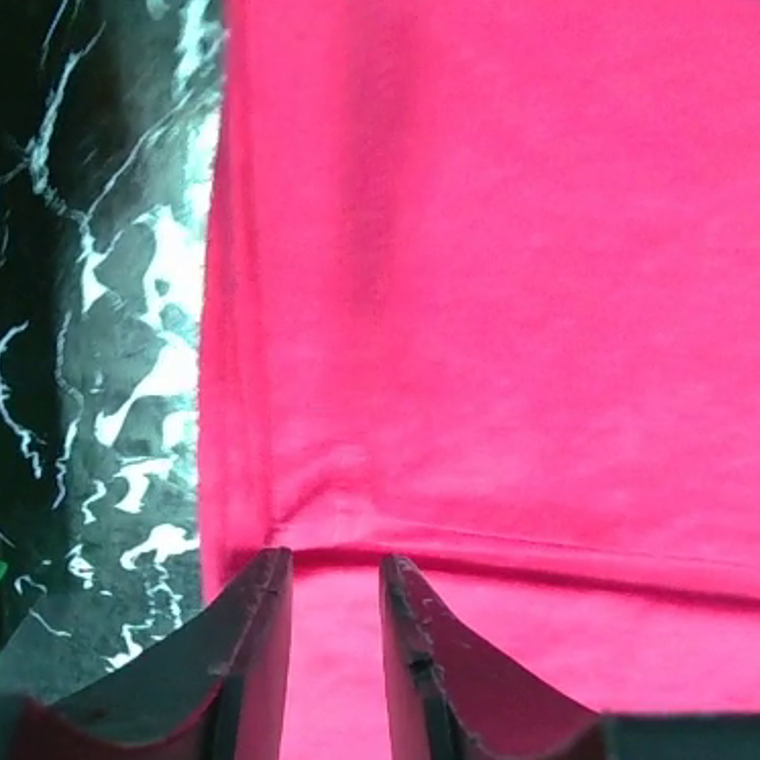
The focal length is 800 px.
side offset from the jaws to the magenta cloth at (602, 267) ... Right by 5.5 cm
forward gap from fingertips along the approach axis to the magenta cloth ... 5.6 cm
